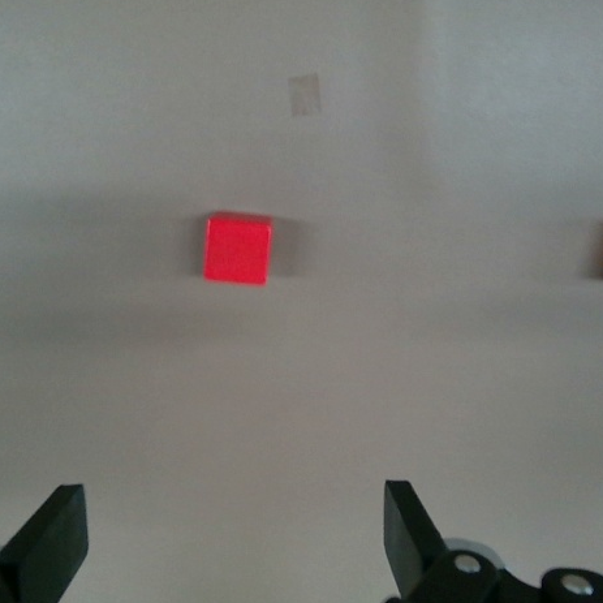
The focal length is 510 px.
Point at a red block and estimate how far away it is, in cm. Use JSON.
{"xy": [237, 237], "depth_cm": 38.9}
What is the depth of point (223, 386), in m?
0.470
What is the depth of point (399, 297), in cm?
44.3
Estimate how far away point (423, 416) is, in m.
0.477
